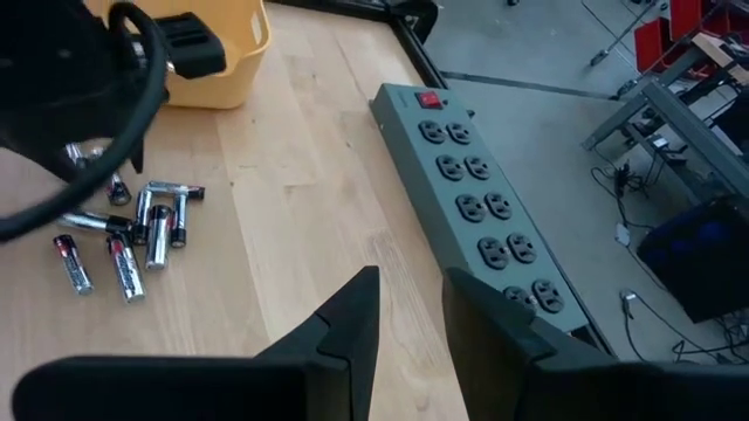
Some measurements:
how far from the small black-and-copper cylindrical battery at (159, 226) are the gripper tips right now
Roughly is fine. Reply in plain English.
The gap from the gripper tips to the small black-and-copper cylindrical battery at (159, 226) is around 9 inches.

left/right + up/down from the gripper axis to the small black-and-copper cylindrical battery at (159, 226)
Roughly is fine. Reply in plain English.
In the end effector's frame, pointing the fingers straight at the small black-and-copper cylindrical battery at (159, 226) calls for a shift of 7 inches to the left and 2 inches down.

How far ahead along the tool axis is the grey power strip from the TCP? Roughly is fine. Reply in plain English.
In the gripper's forward direction, the gap from the tips to the grey power strip measures 9 inches.

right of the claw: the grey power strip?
yes

